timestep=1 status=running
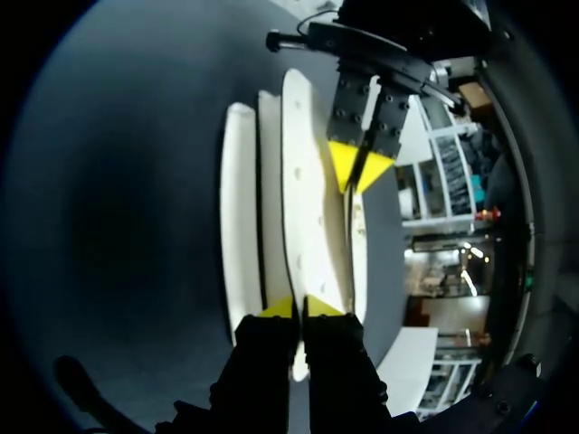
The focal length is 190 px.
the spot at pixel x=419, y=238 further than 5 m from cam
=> no
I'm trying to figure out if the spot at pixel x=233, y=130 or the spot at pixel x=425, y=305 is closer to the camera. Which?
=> The spot at pixel x=233, y=130, it seems.
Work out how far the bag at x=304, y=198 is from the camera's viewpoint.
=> That's 0.12 m.
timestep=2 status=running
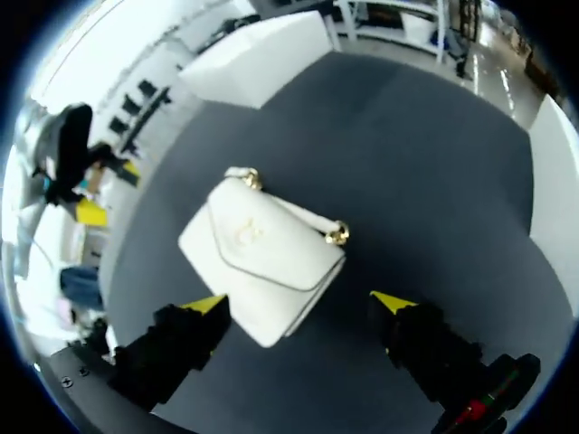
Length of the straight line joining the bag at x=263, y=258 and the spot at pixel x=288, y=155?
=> Around 0.18 m.
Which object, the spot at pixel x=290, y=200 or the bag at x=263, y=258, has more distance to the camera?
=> The spot at pixel x=290, y=200 sits farther back.
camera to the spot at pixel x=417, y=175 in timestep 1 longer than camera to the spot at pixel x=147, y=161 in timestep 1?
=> yes
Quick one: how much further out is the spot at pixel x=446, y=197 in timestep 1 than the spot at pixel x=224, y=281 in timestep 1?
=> Around 1.71 m, I think.
